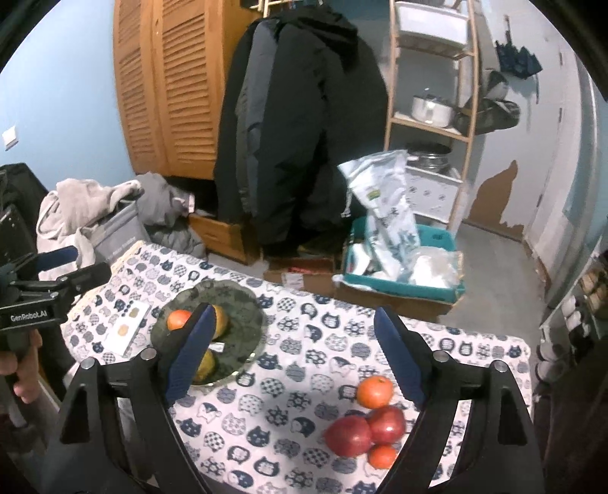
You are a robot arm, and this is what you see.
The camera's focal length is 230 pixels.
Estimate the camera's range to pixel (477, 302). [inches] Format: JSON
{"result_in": 34.8}

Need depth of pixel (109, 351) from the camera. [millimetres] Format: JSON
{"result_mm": 374}

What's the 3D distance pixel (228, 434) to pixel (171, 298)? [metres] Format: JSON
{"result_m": 0.366}

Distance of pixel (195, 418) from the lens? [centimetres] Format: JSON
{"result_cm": 29.7}

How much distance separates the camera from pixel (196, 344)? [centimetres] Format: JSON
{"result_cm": 8.9}

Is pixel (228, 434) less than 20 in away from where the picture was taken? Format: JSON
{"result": true}

